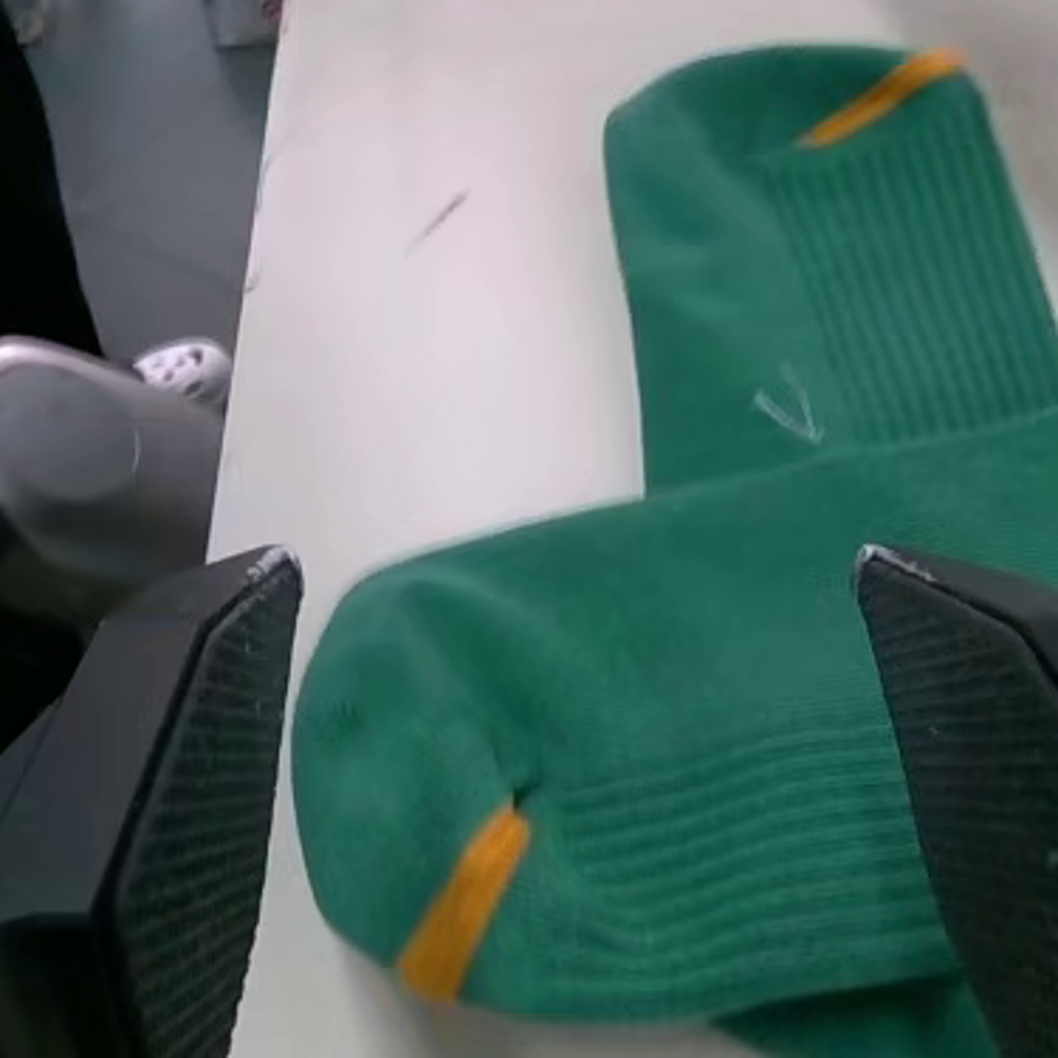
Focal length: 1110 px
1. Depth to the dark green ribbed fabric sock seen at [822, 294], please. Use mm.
197 mm
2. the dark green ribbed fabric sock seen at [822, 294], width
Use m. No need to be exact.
0.07 m
